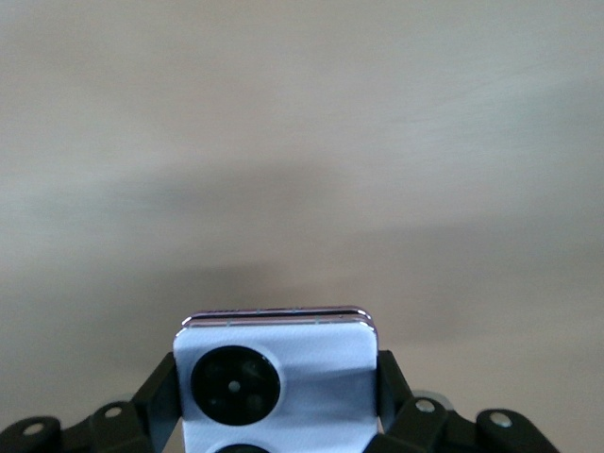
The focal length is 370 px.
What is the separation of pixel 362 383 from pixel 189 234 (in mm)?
180

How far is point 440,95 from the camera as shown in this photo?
0.799 feet

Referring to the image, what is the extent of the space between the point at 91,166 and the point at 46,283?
100mm

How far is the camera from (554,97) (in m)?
0.24

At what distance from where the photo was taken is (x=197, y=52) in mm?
244

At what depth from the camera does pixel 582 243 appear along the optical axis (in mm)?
259

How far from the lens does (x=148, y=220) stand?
267 millimetres

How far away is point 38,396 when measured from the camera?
298mm

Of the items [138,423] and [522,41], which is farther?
[522,41]

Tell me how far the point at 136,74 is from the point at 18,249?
16.1cm

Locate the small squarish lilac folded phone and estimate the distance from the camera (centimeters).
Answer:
(276,383), 13.0 centimeters

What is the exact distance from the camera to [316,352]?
0.13 metres

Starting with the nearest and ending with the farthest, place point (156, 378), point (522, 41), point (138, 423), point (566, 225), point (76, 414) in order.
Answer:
1. point (138, 423)
2. point (156, 378)
3. point (522, 41)
4. point (566, 225)
5. point (76, 414)

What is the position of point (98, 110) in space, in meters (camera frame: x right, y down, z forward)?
(-0.144, -0.082, 0.254)

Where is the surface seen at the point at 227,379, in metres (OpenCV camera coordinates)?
(-0.028, 0.055, 0.131)

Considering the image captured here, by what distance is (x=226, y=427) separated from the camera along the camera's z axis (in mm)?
137

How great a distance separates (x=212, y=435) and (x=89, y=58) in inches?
9.86
